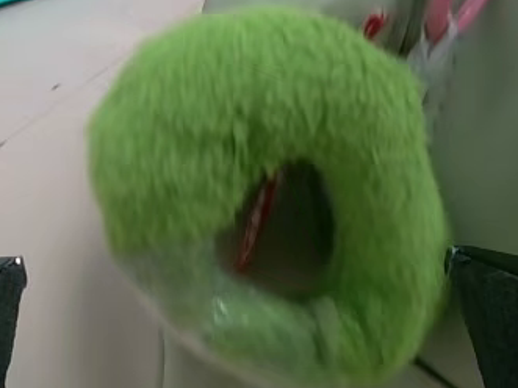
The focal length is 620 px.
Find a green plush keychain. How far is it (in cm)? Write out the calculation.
Location: (240, 94)
Edges: (108, 239), (434, 175)
Size in pixels = sqrt((434 - 108)^2 + (239 - 175)^2) = 332 px
Real size: about 5.1 cm
Distance from the camera = focal length * real size / size in pixels = 620 * 5.1 / 332 = 9.5 cm
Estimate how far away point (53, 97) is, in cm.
36.2
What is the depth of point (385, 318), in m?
0.10
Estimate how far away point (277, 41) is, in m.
0.09
